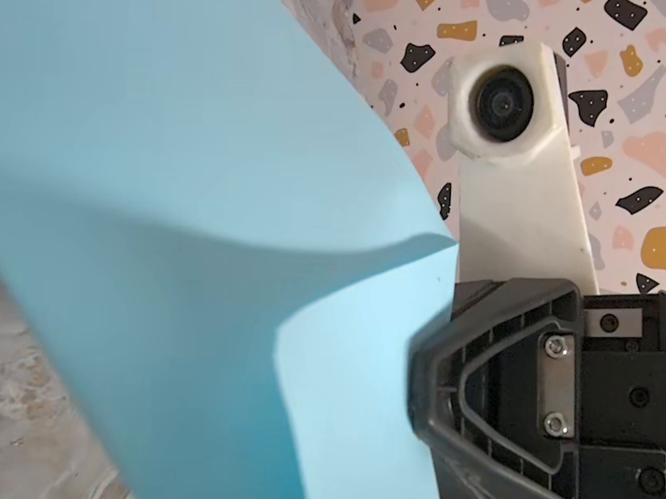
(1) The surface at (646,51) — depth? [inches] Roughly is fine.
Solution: approximately 23 inches
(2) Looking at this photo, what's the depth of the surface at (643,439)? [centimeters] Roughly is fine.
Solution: approximately 15 centimeters
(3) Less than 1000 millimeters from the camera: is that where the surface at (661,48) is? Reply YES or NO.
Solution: YES
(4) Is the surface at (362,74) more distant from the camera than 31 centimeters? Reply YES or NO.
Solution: YES
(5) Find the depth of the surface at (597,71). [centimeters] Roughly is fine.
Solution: approximately 62 centimeters
